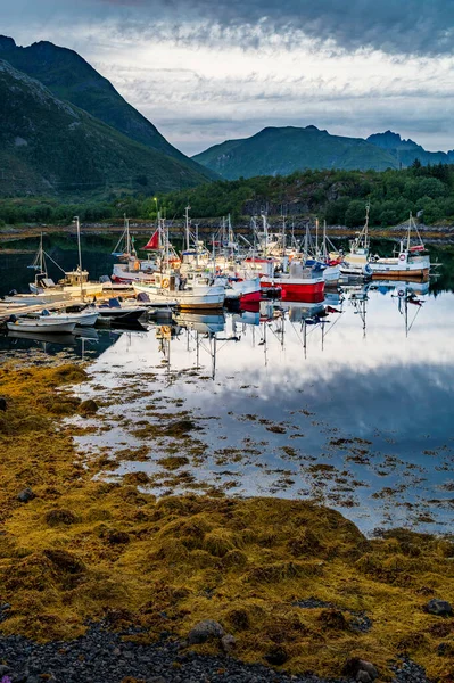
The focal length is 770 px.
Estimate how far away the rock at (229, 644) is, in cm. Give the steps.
Endpoints: (228, 633), (228, 653)
Physical size ~ 29.6 cm
Size in pixels = 653 - 633 = 20 px
Depth = focal length * physical size / size in pixels = 770 * 29.6 / 20 = 1139.6 cm
